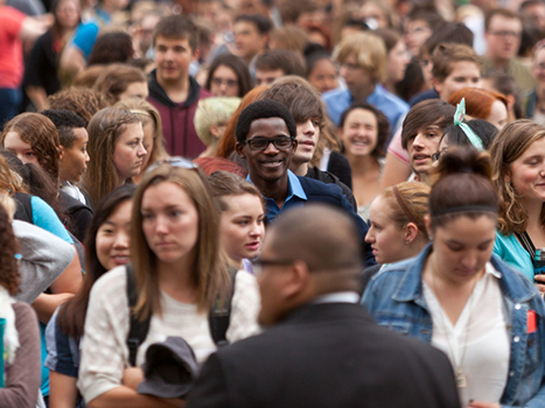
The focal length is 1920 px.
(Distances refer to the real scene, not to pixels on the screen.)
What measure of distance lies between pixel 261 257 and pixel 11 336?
1728mm

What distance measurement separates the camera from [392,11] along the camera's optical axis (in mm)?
30299

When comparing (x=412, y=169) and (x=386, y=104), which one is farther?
(x=386, y=104)

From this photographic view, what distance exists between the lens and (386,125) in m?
15.8

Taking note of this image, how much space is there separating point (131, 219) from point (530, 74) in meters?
16.0

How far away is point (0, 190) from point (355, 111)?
703cm

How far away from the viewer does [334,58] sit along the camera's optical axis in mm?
19787

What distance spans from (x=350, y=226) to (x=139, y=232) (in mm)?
1319

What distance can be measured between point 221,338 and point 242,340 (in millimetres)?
1314

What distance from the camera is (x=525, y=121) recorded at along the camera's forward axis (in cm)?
941

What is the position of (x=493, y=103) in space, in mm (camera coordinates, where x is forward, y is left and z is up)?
(13069, -1504, 689)

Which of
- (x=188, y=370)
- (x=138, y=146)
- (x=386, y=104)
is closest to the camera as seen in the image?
(x=188, y=370)

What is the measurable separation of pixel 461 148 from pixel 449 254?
0.68m

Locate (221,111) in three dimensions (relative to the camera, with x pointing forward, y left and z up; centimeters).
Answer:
(1410, 38, 68)

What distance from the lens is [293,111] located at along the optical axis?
12080 mm

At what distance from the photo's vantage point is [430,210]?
6.90 meters

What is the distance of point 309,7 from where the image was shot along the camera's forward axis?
28.0 metres

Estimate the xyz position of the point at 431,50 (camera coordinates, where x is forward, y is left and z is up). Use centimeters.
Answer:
(1899, -157, 152)

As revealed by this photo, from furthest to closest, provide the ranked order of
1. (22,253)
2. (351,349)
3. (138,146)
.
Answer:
(138,146), (22,253), (351,349)

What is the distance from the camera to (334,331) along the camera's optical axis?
540 centimetres

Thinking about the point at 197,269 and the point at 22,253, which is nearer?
the point at 197,269

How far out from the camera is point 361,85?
60.6ft

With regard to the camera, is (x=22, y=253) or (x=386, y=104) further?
(x=386, y=104)
